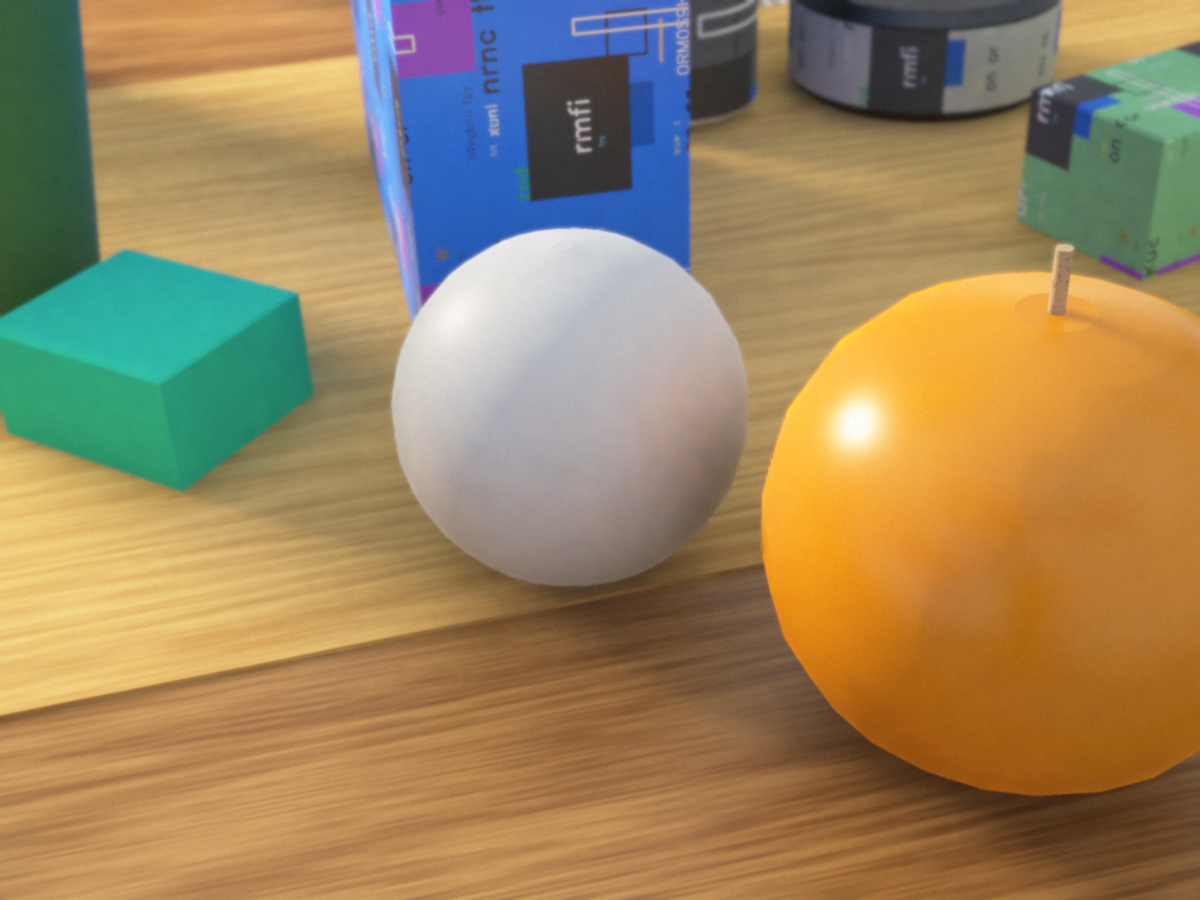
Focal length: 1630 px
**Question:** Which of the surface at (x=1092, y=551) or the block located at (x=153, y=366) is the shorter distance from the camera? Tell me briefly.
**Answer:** Pretty sure it's the surface at (x=1092, y=551).

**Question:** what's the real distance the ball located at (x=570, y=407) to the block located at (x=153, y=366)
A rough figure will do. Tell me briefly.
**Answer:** Best guess: 11 centimeters.

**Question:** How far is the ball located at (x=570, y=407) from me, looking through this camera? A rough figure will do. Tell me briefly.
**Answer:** It's roughly 27 centimeters from the lens.

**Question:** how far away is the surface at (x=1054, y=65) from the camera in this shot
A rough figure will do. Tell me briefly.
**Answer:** The camera is 51 centimeters from the surface at (x=1054, y=65).

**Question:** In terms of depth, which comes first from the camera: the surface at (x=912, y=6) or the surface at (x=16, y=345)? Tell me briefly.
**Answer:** The surface at (x=16, y=345) is closer.

